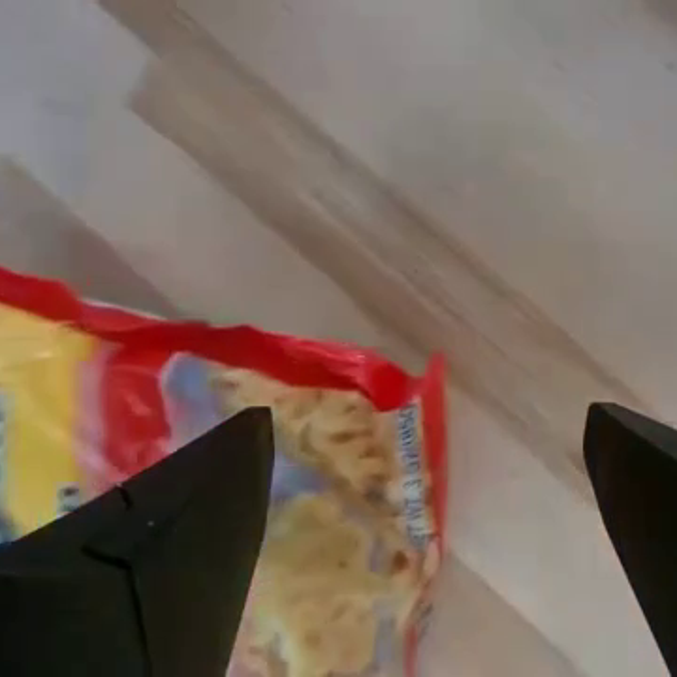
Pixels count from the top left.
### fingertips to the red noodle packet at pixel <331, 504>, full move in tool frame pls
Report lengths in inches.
left: 0.8 inches, then down: 0.6 inches, then forward: 0.1 inches

